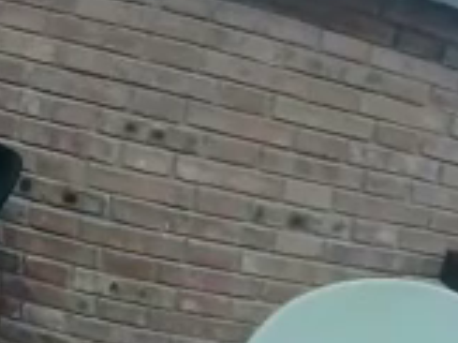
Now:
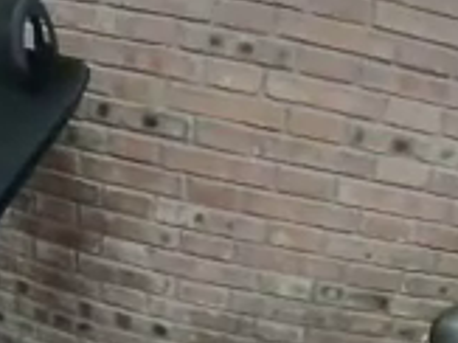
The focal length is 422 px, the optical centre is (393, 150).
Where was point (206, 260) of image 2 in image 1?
[121, 325]
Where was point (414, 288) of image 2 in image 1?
out of view
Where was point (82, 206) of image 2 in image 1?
[4, 274]
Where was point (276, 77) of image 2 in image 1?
[186, 161]
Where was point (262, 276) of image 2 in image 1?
[173, 340]
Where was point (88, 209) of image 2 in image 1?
[10, 276]
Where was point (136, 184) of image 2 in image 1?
[55, 254]
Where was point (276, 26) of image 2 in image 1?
[187, 116]
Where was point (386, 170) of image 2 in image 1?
[284, 242]
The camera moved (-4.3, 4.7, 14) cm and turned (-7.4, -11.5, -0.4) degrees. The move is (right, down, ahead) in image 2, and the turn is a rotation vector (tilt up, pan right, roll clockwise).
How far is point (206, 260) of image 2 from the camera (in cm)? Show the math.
Match in image 1: (121, 325)
Lens distortion: too large to triangulate
Depth by eye ≈ 85.6 cm
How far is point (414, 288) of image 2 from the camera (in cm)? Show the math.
Match in image 1: out of view, so can't triangulate
Depth by eye ≈ 91.6 cm
